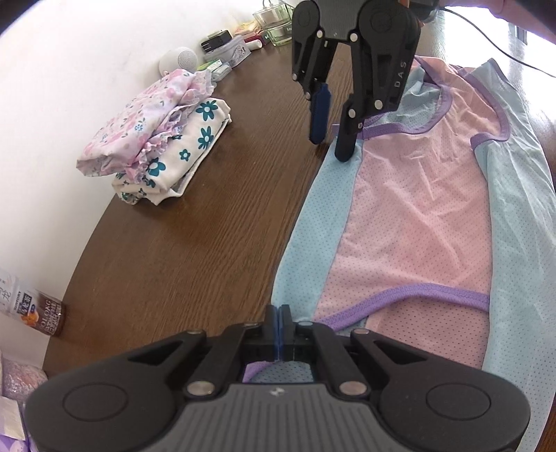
Query: At what distance from the camera does the spot at pixel [466, 125] appear? Use a full sentence.
Result: Along the camera's viewing axis, the spot at pixel [466, 125] is 18.2 centimetres out.
Query: Checking: how far is the spot at pixel [311, 352] from my camera right now? Use a full sentence.
Result: In camera coordinates, the spot at pixel [311, 352] has a depth of 10.2 centimetres.
Query: How far does the spot at pixel [444, 353] lie from the point of view of this shot? Use a full sentence.
Result: From where the picture was taken, the spot at pixel [444, 353] is about 11.8 centimetres away.
Query: Let me check the distance from the spot at pixel [310, 255] to the spot at pixel [182, 305]. Use a full sentence.
Result: A straight line from the spot at pixel [310, 255] to the spot at pixel [182, 305] would be 12.0 centimetres long.
